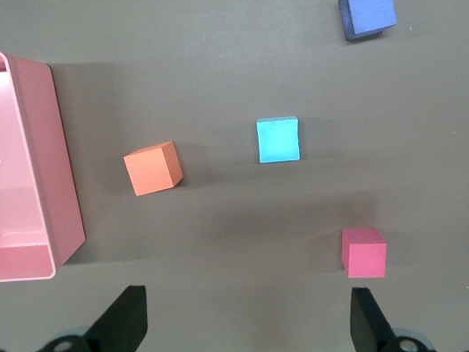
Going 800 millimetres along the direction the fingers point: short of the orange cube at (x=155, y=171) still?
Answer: No
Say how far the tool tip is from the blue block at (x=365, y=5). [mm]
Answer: ~428 millimetres
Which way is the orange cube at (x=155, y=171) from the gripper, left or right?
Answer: Left
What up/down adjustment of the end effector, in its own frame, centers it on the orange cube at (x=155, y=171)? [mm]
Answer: Up by 21 millimetres
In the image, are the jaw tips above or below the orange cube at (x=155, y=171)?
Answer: Below
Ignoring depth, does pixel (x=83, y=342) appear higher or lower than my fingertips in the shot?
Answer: Lower
